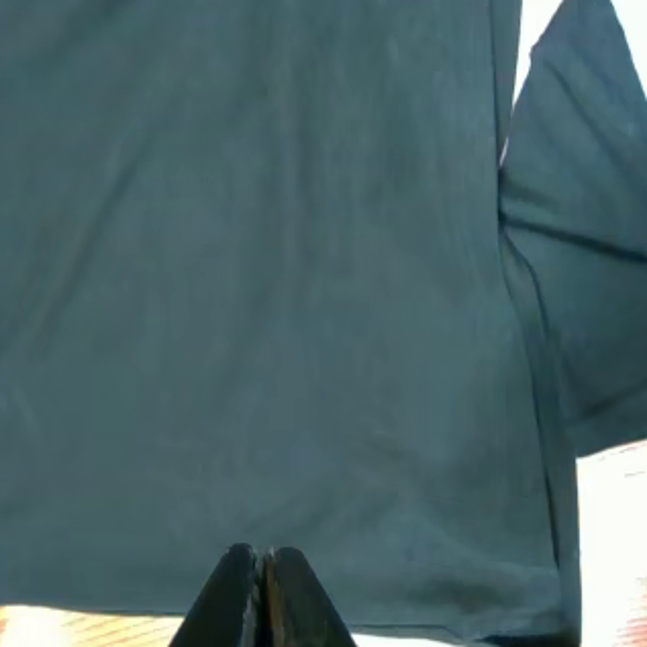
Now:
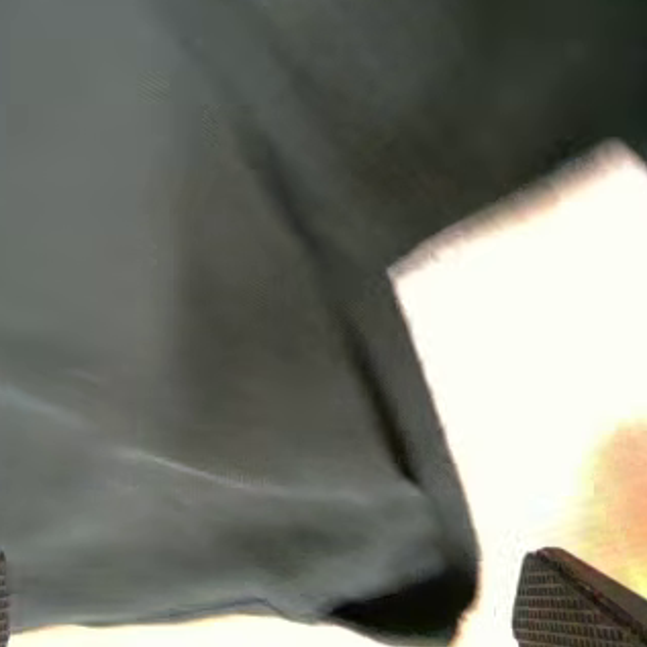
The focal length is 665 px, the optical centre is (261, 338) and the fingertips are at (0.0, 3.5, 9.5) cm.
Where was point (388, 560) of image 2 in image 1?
[530, 617]
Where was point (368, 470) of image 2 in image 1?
[533, 553]
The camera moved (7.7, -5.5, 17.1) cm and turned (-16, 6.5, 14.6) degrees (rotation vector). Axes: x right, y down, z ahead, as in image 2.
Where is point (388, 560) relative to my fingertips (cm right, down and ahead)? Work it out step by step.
Match in image 1: (530, 617)
Lens distortion: small
Corrected for the turn = (530, 617) rotated by (16, -6.5, -14.6) degrees = (466, 353)
Parallax in y = 353 - 560 = -207 px
Pixels from centre = 353 - 338 = 15 px
Depth = (focal length × move down - pixels from centre × move ahead) / parallax = (665 × (-5.5) - 15 × 17.1) / (-207) = (-3657.5 - 256.5) / (-207) = -3914 / (-207) = 18.9 cm
Right of the camera = (x - centre x) × depth / focal length = (388 - 261) × 18.9 / 665 = 3.6 cm
Down from the camera = (y - centre y) × depth / focal length = (560 - 338) × 18.9 / 665 = 6.3 cm
Offset = (right, down, depth) - fingertips = (3.6, 6.3, 18.9) - (0.0, 3.5, 9.5) = (3.6, 2.8, 9.4) cm
Is that point where the fingertips would close? no
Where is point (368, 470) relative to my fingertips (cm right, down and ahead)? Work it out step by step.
Match in image 1: (533, 553)
Lens distortion: small
Corrected for the turn = (533, 553) rotated by (16, -6.5, -14.6) degrees = (460, 298)
Parallax in y = 298 - 470 = -172 px
Pixels from centre = 298 - 338 = -40 px
Depth = (focal length × move down - pixels from centre × move ahead) / parallax = (665 × (-5.5) - (-40) × 17.1) / (-172) = (-3657.5 - (-684)) / (-172) = -2973.5 / (-172) = 17.3 cm
Right of the camera = (x - centre x) × depth / focal length = (368 - 261) × 17.3 / 665 = 2.8 cm
Down from the camera = (y - centre y) × depth / focal length = (470 - 338) × 17.3 / 665 = 3.4 cm
Offset = (right, down, depth) - fingertips = (2.8, 3.4, 17.3) - (0.0, 3.5, 9.5) = (2.8, -0.1, 7.8) cm
Is that point where the fingertips would close? no
